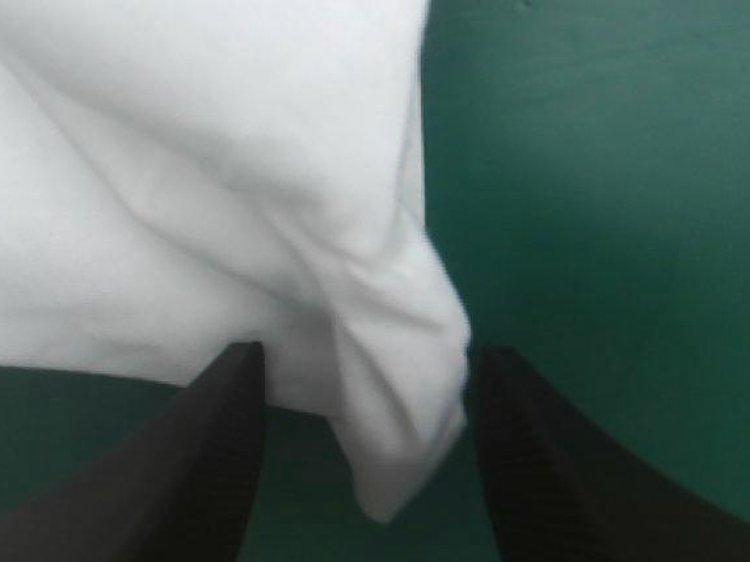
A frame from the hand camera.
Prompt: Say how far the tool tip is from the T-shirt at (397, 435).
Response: I'd put it at 0.011 meters.

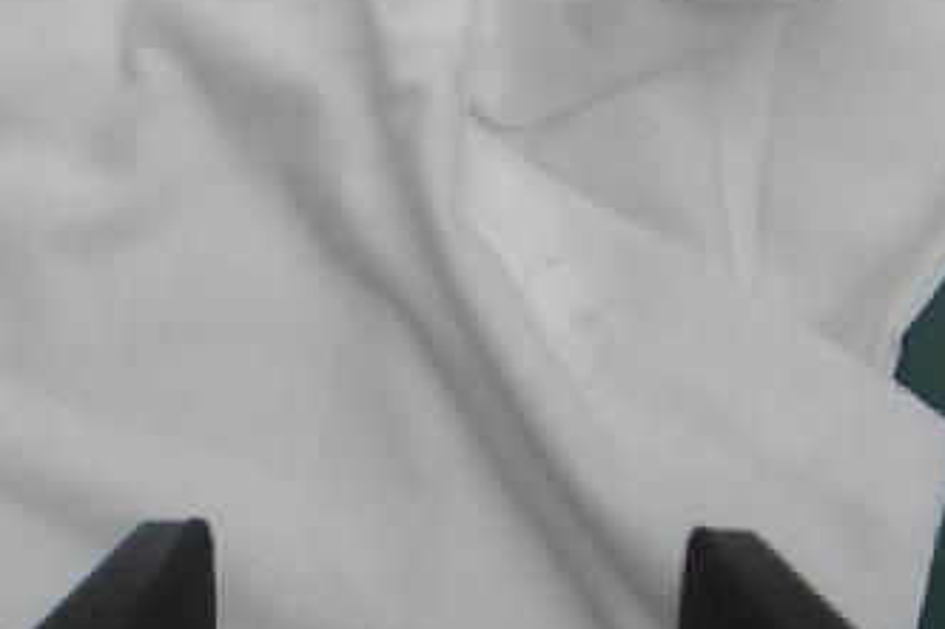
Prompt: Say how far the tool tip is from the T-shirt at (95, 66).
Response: I'd put it at 0.222 meters.

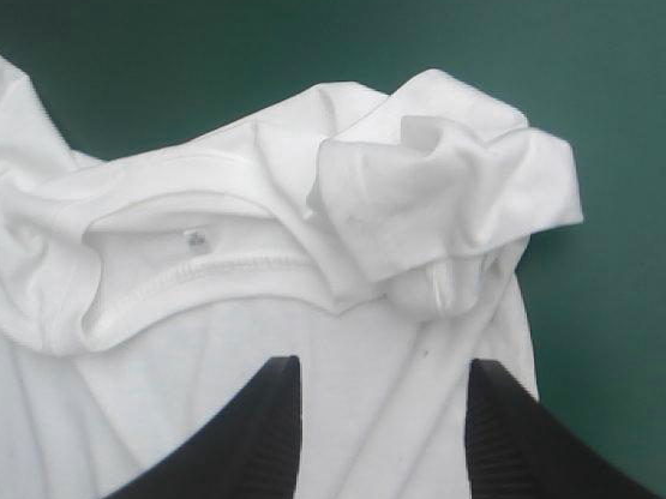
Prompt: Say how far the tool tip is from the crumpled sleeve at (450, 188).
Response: I'd put it at 0.140 meters.

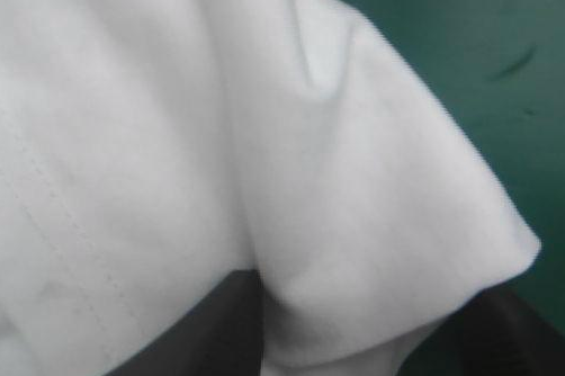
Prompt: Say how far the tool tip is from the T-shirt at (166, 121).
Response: I'd put it at 0.057 meters.

